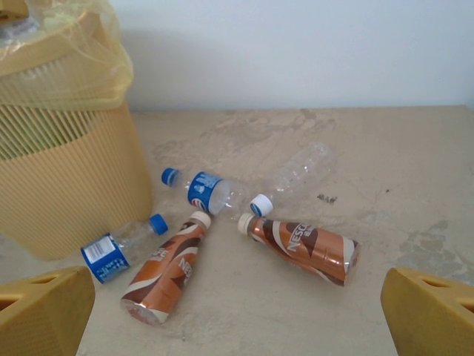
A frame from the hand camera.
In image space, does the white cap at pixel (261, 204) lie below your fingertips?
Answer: No.
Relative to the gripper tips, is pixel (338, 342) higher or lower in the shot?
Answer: Lower.
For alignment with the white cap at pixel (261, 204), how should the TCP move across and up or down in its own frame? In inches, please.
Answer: 1.3 inches right, then 6.1 inches down.
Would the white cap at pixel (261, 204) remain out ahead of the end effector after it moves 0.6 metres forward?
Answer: No.
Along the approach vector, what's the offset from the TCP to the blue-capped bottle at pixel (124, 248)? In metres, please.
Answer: Approx. 0.234 metres.
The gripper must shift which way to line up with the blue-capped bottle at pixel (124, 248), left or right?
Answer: Left.
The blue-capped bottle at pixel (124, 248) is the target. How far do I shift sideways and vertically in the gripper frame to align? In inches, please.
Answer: 6.0 inches left, then 7.4 inches down.
